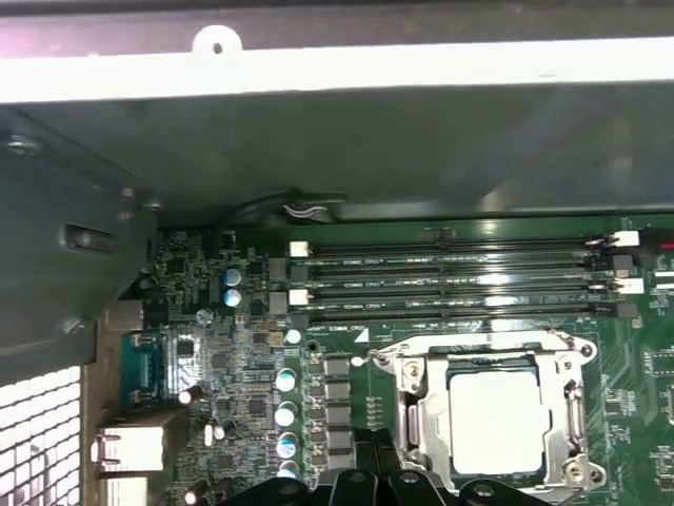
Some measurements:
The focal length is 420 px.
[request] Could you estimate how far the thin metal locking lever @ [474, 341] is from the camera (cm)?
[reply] Roughly 18.9 centimeters
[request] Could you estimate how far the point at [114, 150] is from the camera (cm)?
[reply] Roughly 9.5 centimeters
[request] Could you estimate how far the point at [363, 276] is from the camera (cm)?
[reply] Roughly 19.2 centimeters
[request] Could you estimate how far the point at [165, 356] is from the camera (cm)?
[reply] Roughly 18.9 centimeters
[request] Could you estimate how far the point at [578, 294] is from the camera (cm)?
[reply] Roughly 19.0 centimeters
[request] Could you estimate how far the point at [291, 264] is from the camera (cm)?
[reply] Roughly 19.0 centimeters
